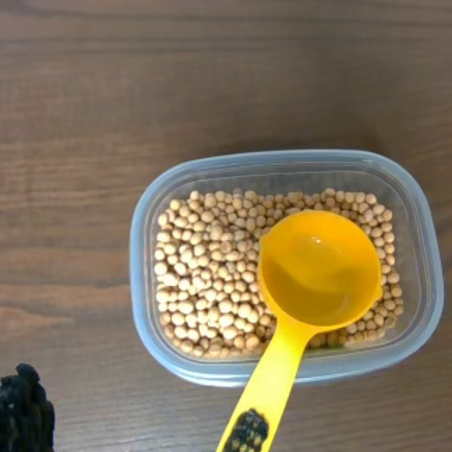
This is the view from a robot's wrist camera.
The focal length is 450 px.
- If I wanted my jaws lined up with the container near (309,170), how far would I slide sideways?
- right 2.7 cm
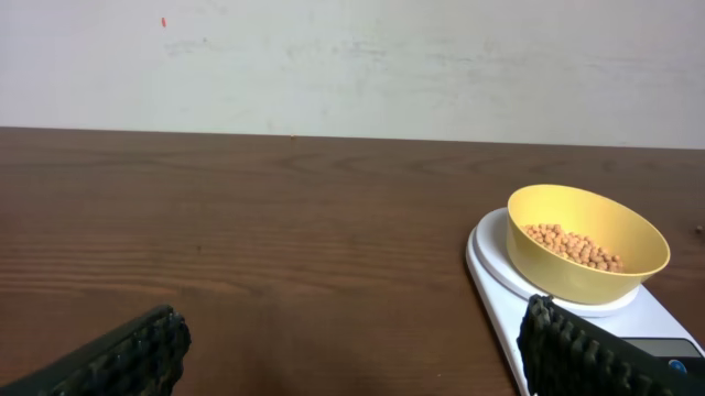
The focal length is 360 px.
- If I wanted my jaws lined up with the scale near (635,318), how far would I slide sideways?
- right 22.8 cm
